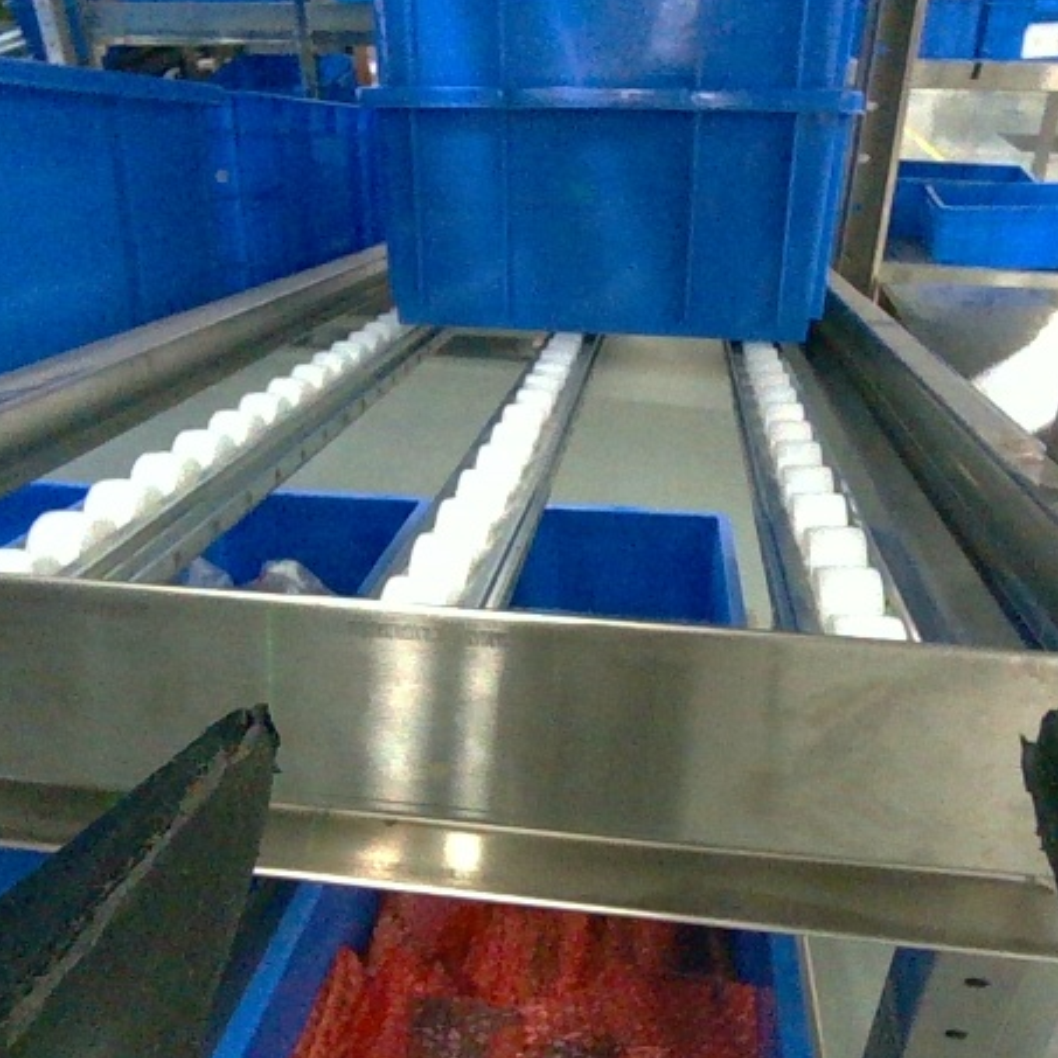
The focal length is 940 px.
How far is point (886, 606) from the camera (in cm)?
30.9
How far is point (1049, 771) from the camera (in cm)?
9.4
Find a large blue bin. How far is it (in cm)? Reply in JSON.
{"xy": [615, 141], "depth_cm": 64.6}
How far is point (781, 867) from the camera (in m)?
0.269
